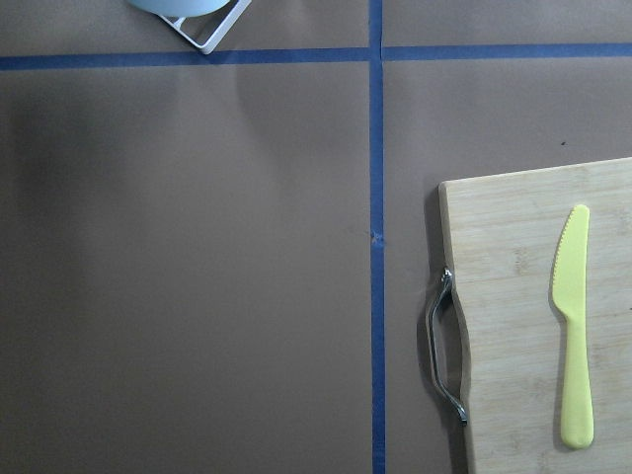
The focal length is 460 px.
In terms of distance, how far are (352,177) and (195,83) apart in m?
0.130

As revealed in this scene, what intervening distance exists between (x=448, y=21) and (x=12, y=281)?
14.32 inches

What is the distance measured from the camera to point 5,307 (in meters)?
0.331

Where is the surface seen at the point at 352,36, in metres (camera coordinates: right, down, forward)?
(0.025, -0.144, 0.325)

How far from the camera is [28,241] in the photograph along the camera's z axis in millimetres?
329

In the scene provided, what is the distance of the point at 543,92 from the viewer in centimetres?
32.7

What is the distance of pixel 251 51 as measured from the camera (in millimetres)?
325

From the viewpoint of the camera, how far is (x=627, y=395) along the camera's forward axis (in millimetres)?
324

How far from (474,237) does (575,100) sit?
0.408ft

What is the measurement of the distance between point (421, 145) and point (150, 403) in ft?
0.889

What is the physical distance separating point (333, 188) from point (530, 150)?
144mm

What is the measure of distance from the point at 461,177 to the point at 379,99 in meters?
0.081

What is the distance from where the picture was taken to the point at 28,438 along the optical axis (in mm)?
335

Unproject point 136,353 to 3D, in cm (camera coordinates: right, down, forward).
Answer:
(-13.1, 8.2, 33.4)

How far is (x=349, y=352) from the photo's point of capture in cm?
33.6

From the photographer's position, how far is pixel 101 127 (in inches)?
12.85

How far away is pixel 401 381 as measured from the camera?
33.7cm

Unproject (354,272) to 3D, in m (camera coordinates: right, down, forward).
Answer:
(0.027, 0.023, 0.333)

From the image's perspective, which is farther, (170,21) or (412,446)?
(412,446)

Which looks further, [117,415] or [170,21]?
[117,415]
